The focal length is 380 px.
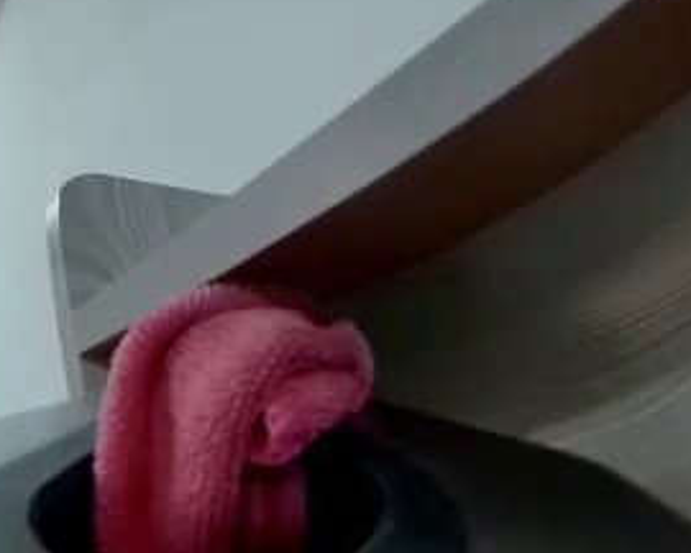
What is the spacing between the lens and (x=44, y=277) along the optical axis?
39.3 cm

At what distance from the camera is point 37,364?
15.89 inches

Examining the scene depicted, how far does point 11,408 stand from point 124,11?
0.618 meters

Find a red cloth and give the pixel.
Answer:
(216, 467)

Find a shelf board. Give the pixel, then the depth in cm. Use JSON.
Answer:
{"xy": [518, 57], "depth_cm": 4.2}

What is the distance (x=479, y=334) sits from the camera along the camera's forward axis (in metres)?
0.172

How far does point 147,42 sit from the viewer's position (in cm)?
28.3

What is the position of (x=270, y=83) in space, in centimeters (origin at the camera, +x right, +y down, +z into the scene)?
(-4.3, -12.1, 22.1)

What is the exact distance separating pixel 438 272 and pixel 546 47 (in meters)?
0.140

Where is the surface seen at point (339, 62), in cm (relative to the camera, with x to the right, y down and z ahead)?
(0.2, -11.7, 19.8)

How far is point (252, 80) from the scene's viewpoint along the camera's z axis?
0.744ft

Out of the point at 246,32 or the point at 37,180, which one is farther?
the point at 37,180

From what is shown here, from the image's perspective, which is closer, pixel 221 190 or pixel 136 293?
pixel 136 293

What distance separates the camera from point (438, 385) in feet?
0.591

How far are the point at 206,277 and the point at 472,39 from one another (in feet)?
0.180

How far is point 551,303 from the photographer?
0.521 feet

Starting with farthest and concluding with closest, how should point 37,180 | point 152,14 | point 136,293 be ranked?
point 37,180 → point 152,14 → point 136,293

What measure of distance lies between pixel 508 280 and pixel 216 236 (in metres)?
0.135

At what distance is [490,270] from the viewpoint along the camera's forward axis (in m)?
0.168
